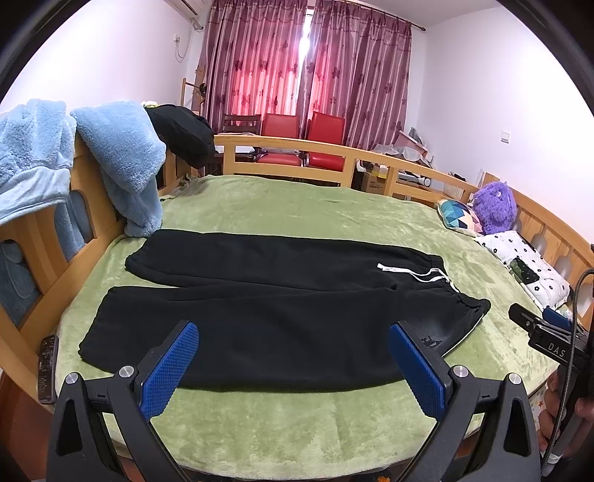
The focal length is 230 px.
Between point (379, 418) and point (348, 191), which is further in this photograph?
point (348, 191)

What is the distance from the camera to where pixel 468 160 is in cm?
138.9

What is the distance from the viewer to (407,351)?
0.088 metres

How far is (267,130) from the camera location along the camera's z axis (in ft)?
6.662

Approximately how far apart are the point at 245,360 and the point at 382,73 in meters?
2.845

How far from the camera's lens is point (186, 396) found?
10.37 inches

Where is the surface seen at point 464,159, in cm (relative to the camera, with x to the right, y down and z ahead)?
(149.0, -85.4, 143.3)

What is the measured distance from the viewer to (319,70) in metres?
1.775

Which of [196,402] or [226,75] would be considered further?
[226,75]

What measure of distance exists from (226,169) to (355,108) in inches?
70.13

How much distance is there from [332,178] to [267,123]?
132.9cm

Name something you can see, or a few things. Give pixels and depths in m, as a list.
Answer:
- green bed [297, 208]: 0.916 m

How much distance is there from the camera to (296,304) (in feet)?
1.446

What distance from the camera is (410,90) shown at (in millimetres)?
1882

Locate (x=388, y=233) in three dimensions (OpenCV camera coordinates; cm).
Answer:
(37.1, -9.6, 83.9)

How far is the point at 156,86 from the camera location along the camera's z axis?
1.163 metres

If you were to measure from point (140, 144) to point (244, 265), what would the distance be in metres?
0.434

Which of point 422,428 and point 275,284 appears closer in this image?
point 422,428
